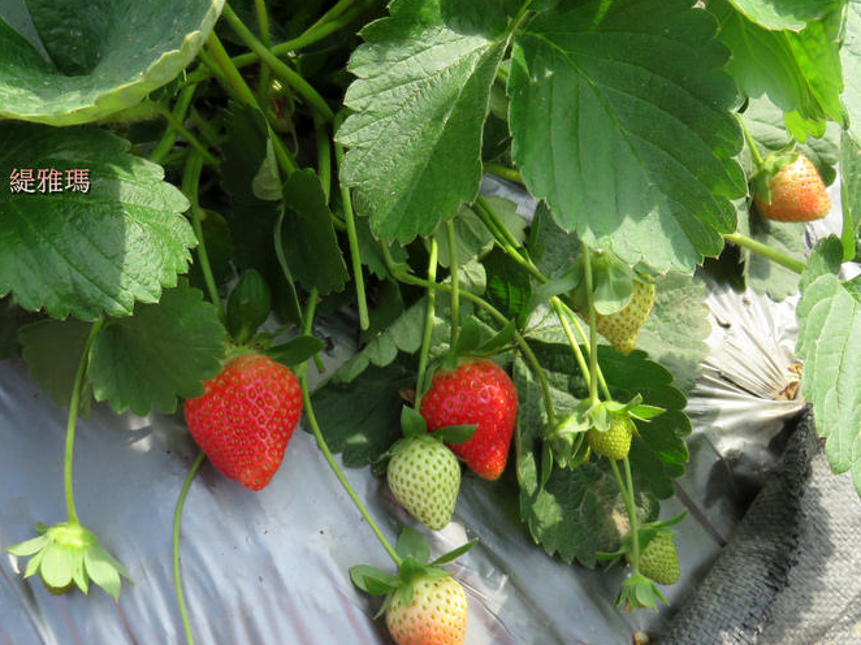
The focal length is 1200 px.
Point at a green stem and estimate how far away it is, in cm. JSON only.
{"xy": [329, 454], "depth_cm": 37.0}
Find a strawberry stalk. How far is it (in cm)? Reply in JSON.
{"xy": [72, 537], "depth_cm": 34.8}
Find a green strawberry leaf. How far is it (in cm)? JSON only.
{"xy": [630, 121], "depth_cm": 32.1}
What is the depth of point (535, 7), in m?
0.33
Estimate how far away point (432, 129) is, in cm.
31.9
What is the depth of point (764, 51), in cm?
32.3
